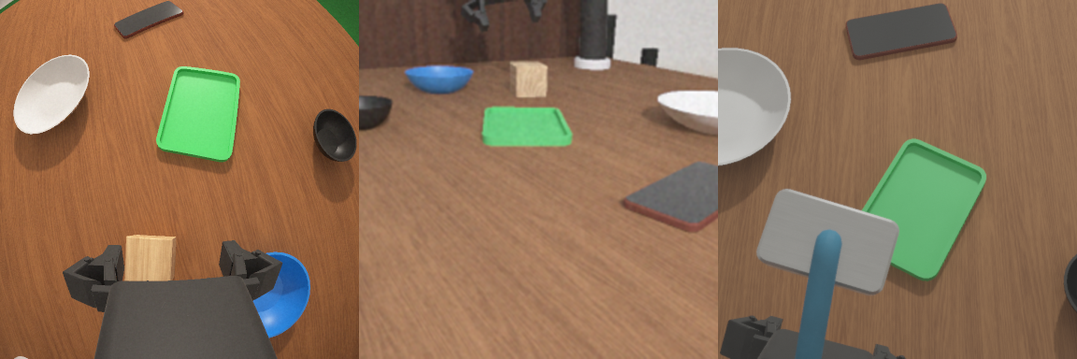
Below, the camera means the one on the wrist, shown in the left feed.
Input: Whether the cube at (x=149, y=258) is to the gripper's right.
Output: No.
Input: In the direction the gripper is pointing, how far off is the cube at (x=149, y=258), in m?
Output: Approx. 0.056 m.
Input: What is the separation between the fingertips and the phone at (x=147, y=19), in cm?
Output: Approx. 45.0 cm.
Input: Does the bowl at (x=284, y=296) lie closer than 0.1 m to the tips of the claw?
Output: No.
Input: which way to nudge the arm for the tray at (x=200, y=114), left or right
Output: Right.
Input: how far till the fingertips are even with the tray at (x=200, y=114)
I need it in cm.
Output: Approx. 18.7 cm.
